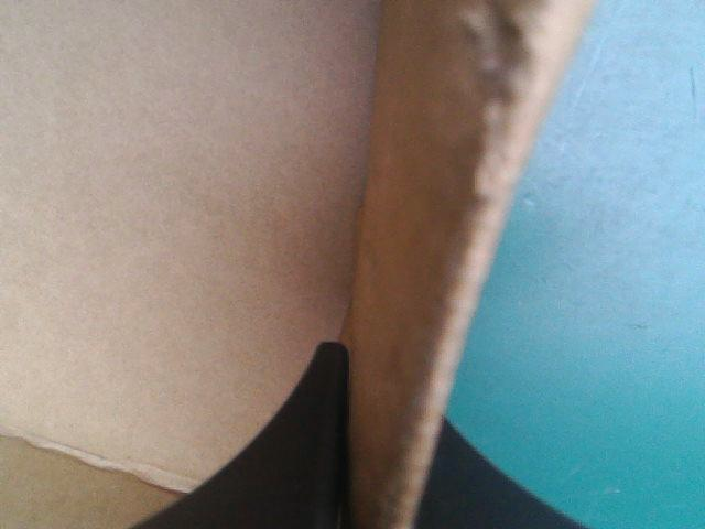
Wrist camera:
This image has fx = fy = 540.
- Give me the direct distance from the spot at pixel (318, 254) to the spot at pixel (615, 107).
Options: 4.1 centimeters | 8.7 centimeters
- 8.7 centimeters
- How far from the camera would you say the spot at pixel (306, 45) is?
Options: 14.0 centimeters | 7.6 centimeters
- 14.0 centimeters
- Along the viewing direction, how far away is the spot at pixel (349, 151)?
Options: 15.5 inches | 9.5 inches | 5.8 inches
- 5.8 inches
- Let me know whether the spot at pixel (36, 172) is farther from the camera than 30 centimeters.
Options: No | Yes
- No
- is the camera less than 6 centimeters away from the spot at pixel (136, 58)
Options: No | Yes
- No
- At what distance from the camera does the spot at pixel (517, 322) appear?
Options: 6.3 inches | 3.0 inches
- 6.3 inches
